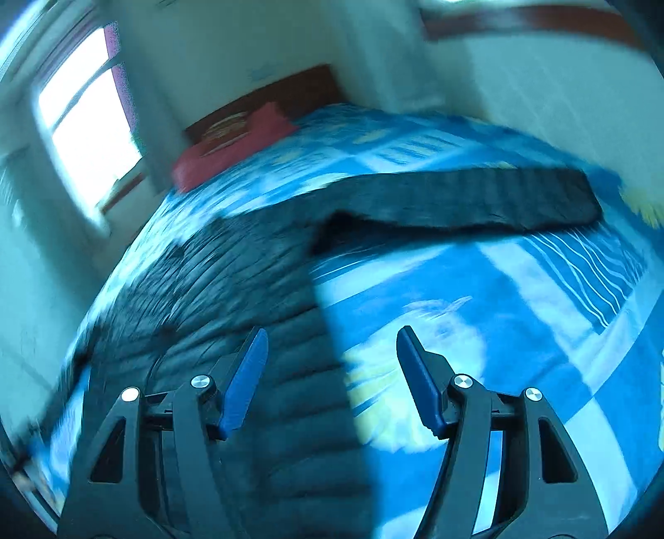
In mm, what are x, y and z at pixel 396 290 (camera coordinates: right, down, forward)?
(70, 21, 272)

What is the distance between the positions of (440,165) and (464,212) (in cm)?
20.2

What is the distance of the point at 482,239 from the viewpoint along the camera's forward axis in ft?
0.903

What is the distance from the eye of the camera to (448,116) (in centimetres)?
61.4

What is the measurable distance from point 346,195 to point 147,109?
1.838 meters

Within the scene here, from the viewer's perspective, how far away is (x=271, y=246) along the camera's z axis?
38.9 centimetres

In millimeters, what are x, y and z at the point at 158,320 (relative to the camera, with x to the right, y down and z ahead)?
(-300, 87, 362)

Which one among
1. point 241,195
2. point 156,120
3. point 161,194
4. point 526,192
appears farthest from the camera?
point 161,194

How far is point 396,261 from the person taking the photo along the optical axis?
305mm

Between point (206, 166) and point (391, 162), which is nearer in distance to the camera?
point (391, 162)

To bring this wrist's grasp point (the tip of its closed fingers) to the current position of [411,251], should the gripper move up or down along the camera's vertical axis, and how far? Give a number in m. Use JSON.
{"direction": "up", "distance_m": 0.060}

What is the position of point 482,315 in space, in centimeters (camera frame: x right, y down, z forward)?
(14.2, 4.2, 21.0)

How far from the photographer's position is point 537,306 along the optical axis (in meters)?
0.187

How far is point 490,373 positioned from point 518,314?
2.63 inches

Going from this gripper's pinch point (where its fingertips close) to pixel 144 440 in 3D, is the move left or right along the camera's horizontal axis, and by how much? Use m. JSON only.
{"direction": "left", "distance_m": 0.055}

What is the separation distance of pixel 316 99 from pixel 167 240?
4.578 ft

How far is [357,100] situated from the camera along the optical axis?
1257mm

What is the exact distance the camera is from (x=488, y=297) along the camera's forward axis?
22.1 centimetres

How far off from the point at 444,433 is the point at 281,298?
266 millimetres

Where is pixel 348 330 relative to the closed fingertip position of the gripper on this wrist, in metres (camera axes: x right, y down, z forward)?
(0.015, 0.024, 0.124)

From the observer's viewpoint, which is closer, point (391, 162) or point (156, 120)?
point (391, 162)

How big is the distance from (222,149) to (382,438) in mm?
1541

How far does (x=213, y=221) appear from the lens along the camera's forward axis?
0.585 metres

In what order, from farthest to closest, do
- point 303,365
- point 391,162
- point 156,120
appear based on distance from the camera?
point 156,120 > point 391,162 > point 303,365

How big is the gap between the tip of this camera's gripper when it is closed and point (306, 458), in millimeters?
120

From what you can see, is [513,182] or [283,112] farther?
[283,112]

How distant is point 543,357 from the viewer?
153 mm
